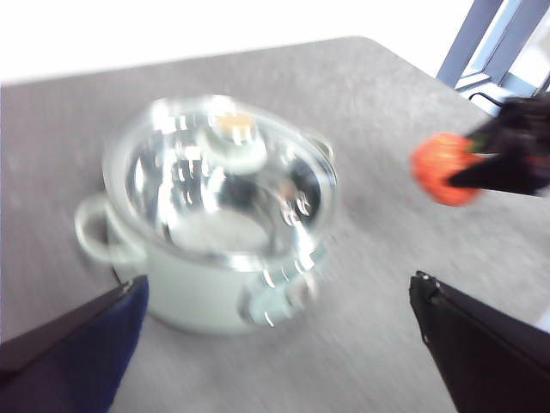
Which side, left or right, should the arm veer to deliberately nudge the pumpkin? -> Right
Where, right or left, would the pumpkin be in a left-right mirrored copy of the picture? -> Left
